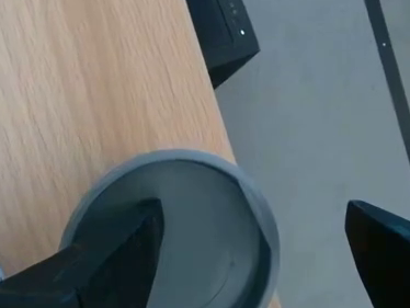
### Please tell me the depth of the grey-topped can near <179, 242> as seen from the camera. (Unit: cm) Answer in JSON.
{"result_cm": 11}

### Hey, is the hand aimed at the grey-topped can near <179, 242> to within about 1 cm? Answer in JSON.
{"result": false}

